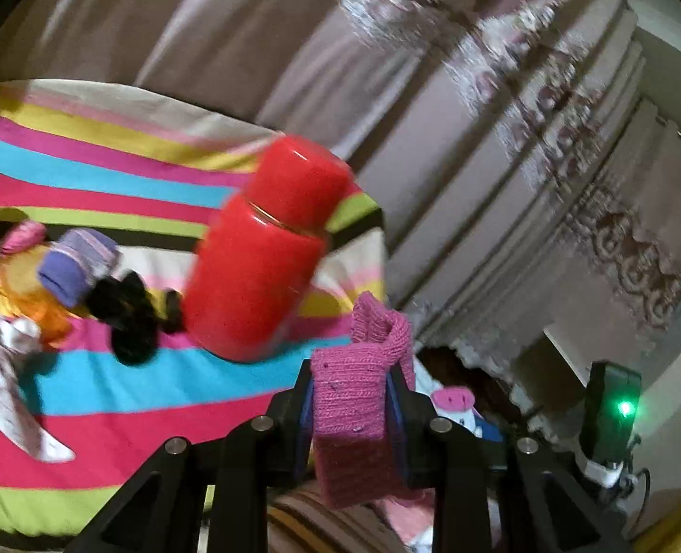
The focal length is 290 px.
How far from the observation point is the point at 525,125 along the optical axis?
678 mm

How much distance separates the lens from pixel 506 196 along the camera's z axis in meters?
0.907

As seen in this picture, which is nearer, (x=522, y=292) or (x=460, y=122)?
(x=460, y=122)

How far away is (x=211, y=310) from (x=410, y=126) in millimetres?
625

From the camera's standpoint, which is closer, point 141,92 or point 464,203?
point 141,92

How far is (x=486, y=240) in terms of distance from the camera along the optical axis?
99.3cm

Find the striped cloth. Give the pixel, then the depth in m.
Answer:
(117, 390), 0.194 m

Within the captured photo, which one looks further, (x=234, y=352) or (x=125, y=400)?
(x=234, y=352)

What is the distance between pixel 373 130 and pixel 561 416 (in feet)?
6.508

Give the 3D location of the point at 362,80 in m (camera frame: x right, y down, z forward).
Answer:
(0.042, -0.415, 0.517)

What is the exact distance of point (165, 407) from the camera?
8.43 inches

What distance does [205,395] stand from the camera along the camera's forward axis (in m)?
0.250

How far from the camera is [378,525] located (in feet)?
0.615

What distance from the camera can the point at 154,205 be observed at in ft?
1.393

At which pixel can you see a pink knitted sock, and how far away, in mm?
[354, 390], 105 mm

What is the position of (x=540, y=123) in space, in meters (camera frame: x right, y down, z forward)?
(0.620, -0.491, 0.668)

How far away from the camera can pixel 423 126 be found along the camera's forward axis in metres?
0.631

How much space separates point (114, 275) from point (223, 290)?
17.4cm

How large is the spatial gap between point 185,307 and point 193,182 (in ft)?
1.168
